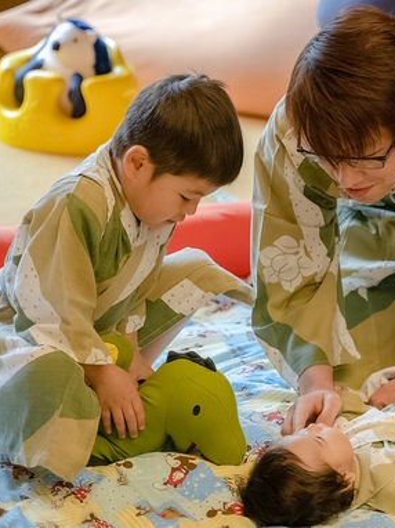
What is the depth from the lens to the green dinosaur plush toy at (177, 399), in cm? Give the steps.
Edge pixels: (91, 452), (247, 452)
Real size across the view ~ 20.1 cm
Size in pixels = 247 - 91 = 156 px
Focal length ~ 2700 px
Depth = focal length * real size / size in pixels = 2700 * 20.1 / 156 = 347.9 cm
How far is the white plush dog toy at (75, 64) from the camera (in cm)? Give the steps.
Edge pixels: (71, 19), (19, 105)
Real size across the view ~ 20.1 cm
Size in pixels = sqrt((71 - 19)**2 + (105 - 19)**2) = 100 px
Depth = focal length * real size / size in pixels = 2700 * 20.1 / 100 = 542.7 cm
